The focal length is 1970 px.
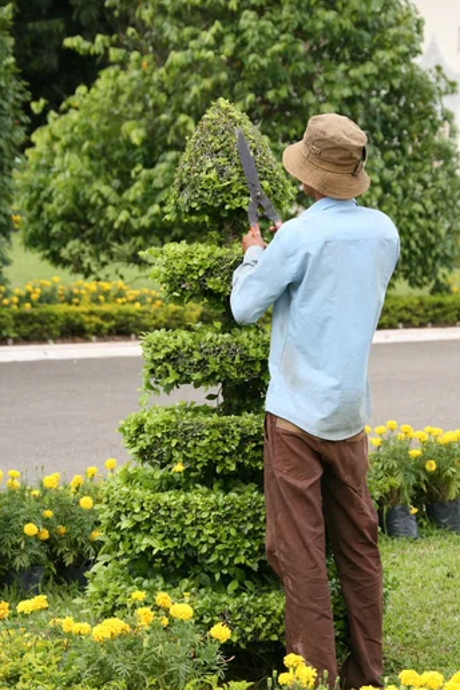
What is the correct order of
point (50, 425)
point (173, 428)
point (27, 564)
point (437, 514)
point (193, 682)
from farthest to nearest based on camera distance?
1. point (50, 425)
2. point (437, 514)
3. point (27, 564)
4. point (173, 428)
5. point (193, 682)

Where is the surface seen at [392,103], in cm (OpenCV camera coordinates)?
(219, -325, 2649)

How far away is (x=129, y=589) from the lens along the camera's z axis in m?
6.84

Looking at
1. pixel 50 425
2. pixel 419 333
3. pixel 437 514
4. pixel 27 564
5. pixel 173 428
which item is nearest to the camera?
pixel 173 428

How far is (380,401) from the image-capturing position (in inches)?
697

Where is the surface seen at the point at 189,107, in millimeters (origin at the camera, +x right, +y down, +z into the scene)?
(-521, -3032, 25138)

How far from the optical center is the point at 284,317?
6290 millimetres

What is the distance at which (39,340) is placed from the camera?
22517 millimetres

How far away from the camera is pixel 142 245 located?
2530 cm

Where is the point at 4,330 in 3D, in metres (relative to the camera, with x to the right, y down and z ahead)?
(-2.52, -0.16, 22.03)

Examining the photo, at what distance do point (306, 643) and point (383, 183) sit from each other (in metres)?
19.7

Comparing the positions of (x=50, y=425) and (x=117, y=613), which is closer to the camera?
(x=117, y=613)

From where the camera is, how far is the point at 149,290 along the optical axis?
24.6 metres

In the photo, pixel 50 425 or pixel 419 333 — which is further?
pixel 419 333

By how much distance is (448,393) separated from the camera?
18.6 meters

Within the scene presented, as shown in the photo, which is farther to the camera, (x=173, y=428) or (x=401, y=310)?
(x=401, y=310)

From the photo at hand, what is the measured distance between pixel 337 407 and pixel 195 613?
979mm

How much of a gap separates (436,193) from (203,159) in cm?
1928

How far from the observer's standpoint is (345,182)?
20.5 feet

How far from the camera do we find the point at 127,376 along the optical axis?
766 inches

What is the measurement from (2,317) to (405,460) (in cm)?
1179

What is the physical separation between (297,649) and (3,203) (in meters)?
17.3

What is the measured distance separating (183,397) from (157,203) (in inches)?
278
